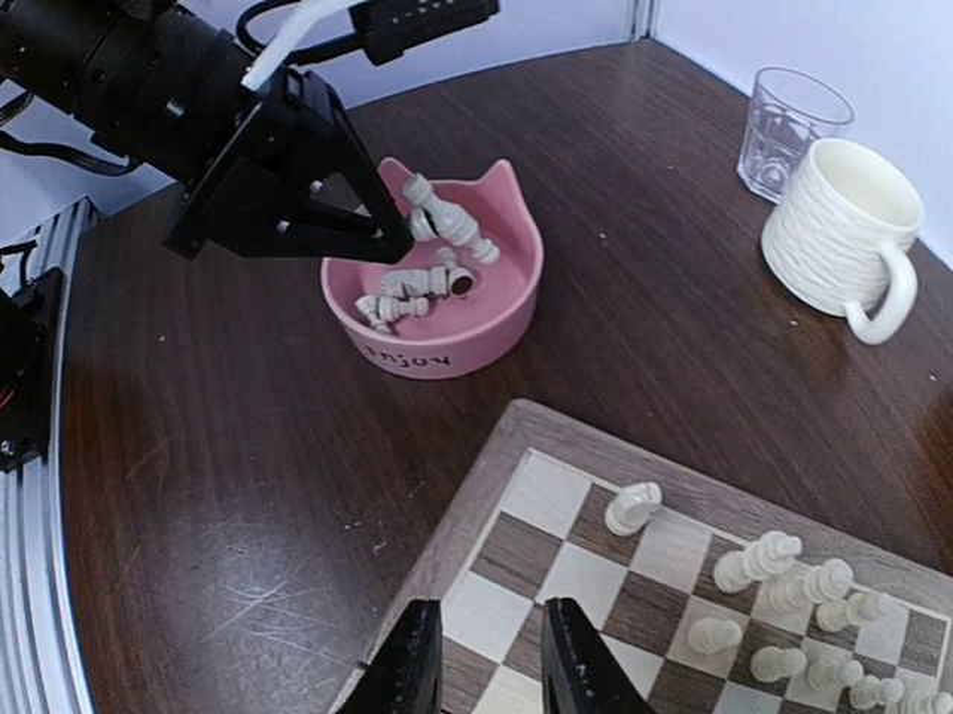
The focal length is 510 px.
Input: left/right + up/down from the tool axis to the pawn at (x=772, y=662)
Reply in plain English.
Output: Just 4.6 in right and 3.6 in down.
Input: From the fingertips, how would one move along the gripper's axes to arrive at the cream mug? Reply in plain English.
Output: Should be 8.3 in right, 2.0 in up and 7.6 in forward.
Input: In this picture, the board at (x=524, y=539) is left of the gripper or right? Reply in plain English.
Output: Right, as far as I can tell.
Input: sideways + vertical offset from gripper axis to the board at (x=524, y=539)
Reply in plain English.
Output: To line the gripper up with the board at (x=524, y=539) in its own frame, it should move 0.6 in right and 2.7 in down.
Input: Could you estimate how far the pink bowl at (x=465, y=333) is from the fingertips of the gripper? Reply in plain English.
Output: Around 6.6 in, I'd say.
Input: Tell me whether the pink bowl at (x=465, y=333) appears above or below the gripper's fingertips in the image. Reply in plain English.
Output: The pink bowl at (x=465, y=333) appears above the gripper's fingertips in the image.
